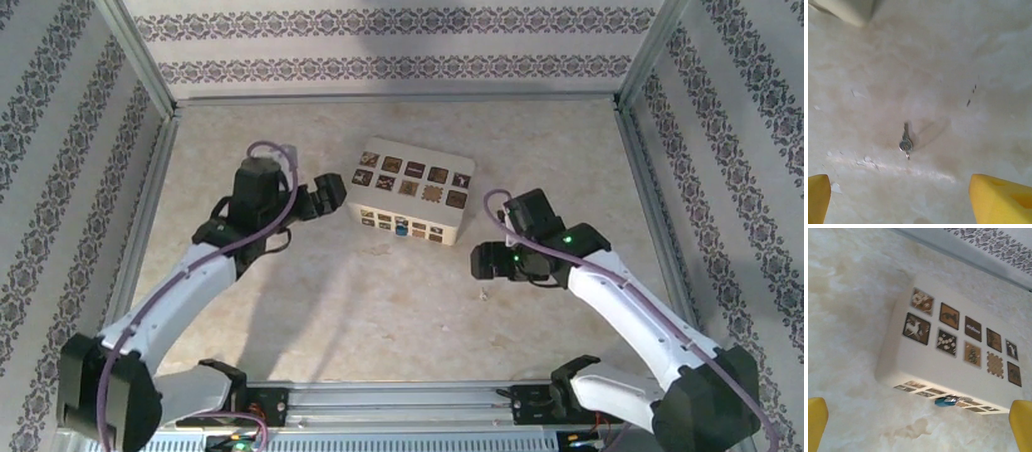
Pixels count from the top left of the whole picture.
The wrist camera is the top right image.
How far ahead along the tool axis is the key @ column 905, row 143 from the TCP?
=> About 90 mm along the axis.
